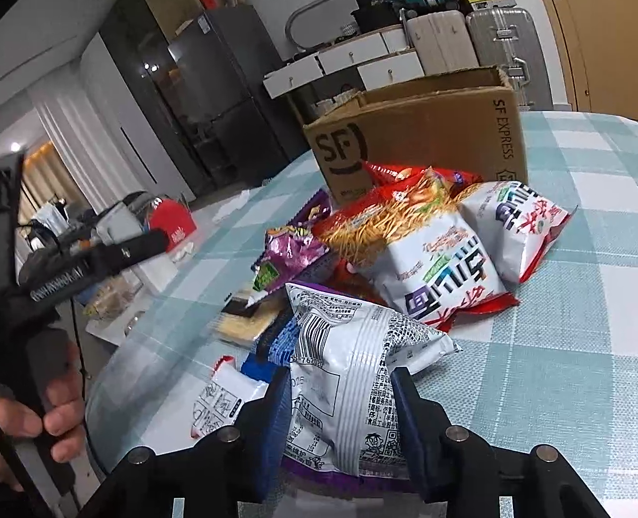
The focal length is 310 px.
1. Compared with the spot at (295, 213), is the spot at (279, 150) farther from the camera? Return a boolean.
True
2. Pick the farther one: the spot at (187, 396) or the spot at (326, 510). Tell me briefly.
The spot at (187, 396) is further away.
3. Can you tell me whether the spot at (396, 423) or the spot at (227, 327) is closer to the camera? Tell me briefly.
The spot at (396, 423), by the look of it.
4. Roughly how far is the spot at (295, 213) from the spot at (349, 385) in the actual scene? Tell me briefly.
About 34.8 cm, straight-line.
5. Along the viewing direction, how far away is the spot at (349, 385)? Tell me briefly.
That's 9.4 cm.
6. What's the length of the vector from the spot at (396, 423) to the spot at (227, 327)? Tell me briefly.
My estimate is 19.5 cm.
